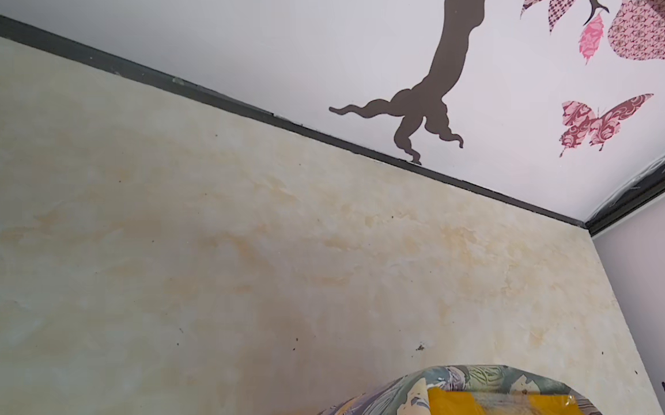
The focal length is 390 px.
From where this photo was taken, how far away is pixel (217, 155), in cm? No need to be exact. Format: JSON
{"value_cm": 52}
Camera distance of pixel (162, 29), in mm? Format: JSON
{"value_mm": 533}
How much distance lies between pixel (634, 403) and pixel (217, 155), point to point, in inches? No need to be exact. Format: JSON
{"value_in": 31}
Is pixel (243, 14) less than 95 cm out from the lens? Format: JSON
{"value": true}
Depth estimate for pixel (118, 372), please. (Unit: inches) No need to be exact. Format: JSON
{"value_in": 14}
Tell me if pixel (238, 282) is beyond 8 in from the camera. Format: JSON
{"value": true}
